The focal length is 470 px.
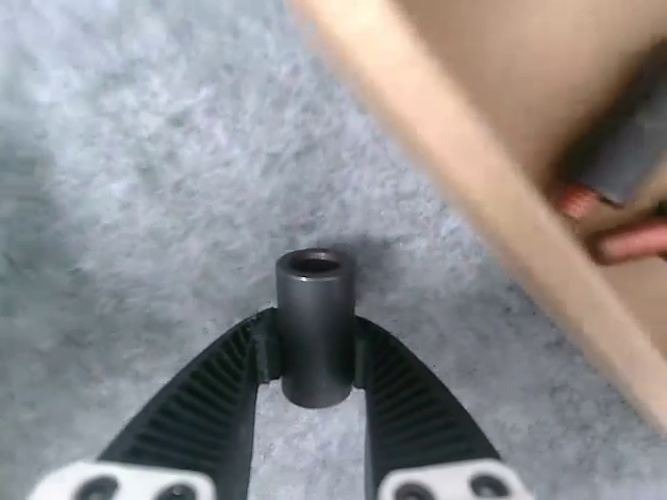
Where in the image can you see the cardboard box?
(459, 166)

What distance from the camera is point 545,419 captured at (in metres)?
0.149

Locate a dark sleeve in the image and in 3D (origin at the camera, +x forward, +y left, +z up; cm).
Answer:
[316,296], at (10.3, 0.6, -1.0)

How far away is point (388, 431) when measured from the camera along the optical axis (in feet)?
0.289

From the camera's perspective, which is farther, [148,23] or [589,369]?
[589,369]

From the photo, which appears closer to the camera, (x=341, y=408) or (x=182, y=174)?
(x=182, y=174)

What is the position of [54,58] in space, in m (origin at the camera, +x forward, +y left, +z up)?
(0.106, 0.065, 0.043)

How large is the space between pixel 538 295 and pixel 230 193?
3.51 inches

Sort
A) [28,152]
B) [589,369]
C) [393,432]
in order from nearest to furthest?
[393,432], [28,152], [589,369]

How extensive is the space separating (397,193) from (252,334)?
51 mm

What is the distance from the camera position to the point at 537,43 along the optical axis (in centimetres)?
10.7

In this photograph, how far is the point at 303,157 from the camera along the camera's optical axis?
11.7 centimetres

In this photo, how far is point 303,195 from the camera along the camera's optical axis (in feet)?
0.394

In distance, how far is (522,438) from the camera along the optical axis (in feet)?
0.498

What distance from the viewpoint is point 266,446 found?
14.9 cm

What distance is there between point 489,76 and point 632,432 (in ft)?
0.407

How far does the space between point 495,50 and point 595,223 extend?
5.2 cm

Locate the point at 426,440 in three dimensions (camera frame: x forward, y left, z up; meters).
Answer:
(0.085, -0.015, -0.034)

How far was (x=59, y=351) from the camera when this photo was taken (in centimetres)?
13.4
